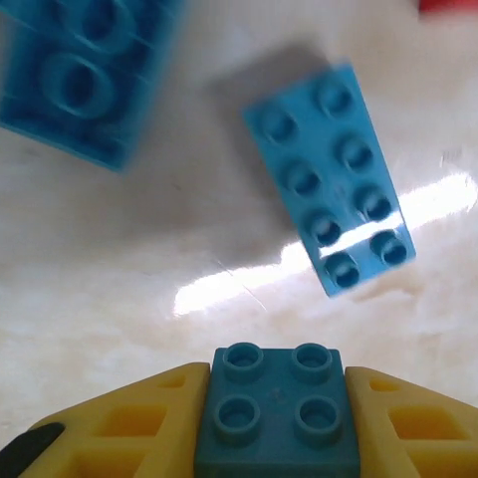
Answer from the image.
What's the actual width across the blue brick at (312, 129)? ~3.1 cm
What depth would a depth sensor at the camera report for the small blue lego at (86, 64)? ~9.1 cm
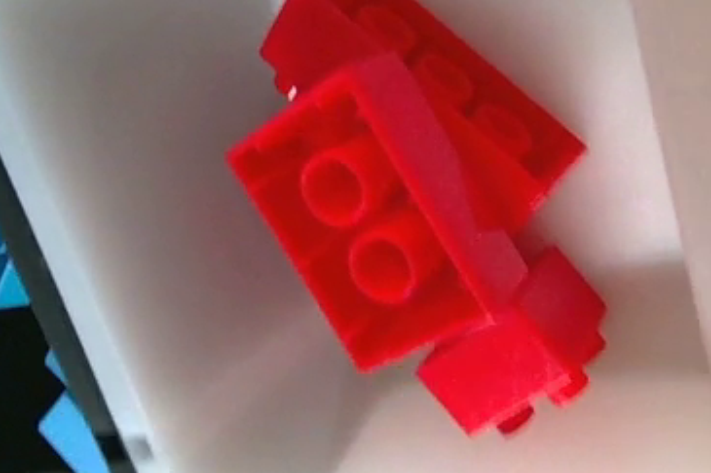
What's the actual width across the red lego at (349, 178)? ~3.5 cm
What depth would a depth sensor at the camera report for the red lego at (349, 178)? ~13.6 cm
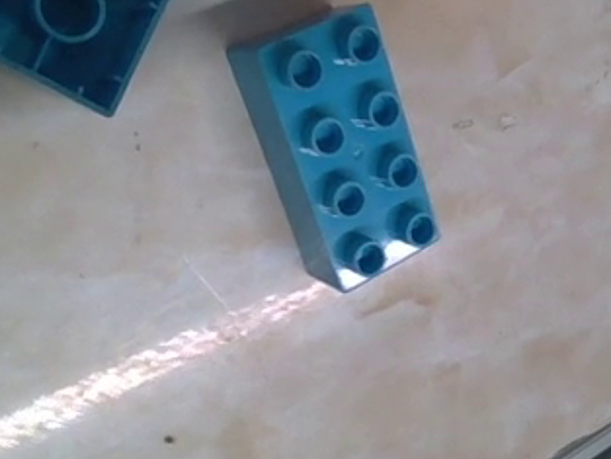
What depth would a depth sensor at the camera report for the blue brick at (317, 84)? ~17.2 cm
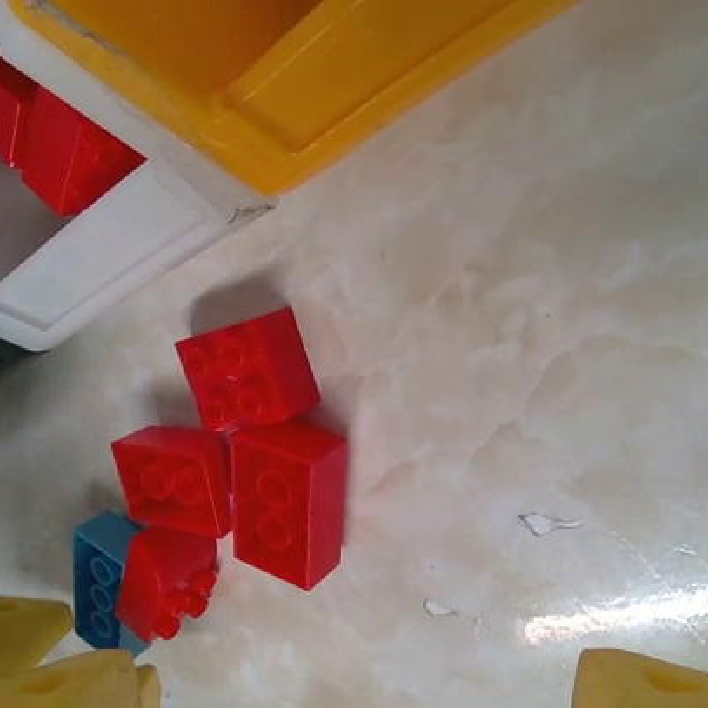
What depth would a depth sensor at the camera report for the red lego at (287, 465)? ~20.8 cm
